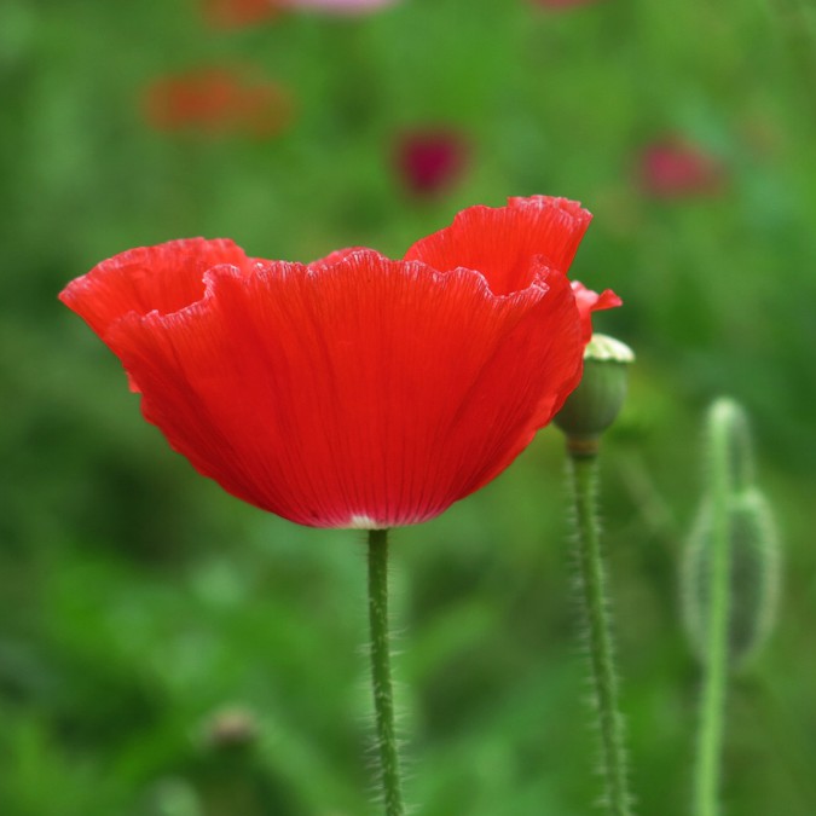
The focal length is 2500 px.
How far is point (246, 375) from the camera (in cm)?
22.0
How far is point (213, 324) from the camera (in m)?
0.218
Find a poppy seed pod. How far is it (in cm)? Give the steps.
Location: (744, 576)
Edges: (727, 663), (746, 488)
Apparent size = √((746 - 727)² + (663 - 488)²) = 176 px
True size ≈ 2.0 cm
Depth = focal length · true size / apparent size = 2500 · 2.0 / 176 = 28.4 cm
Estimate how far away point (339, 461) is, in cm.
22.2
